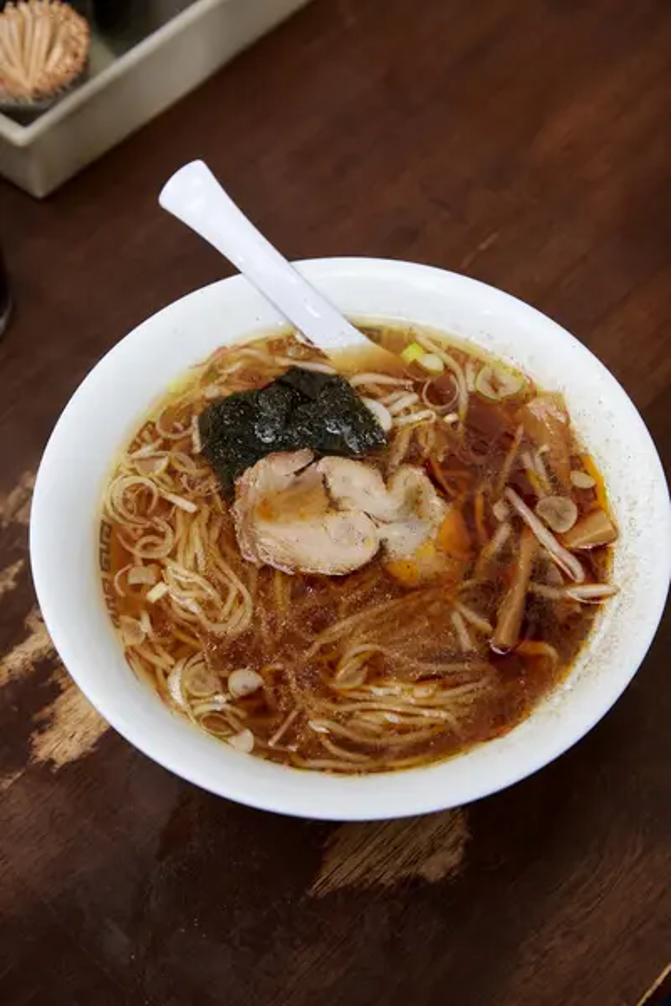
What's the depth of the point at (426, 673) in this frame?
20.3 inches
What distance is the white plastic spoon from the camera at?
22.1 inches
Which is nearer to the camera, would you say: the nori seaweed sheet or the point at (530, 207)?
the nori seaweed sheet
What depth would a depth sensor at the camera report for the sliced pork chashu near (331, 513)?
20.9 inches
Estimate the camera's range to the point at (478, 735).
19.7 inches
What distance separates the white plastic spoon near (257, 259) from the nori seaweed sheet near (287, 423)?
2.4 inches
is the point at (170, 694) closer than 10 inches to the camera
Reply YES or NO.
NO
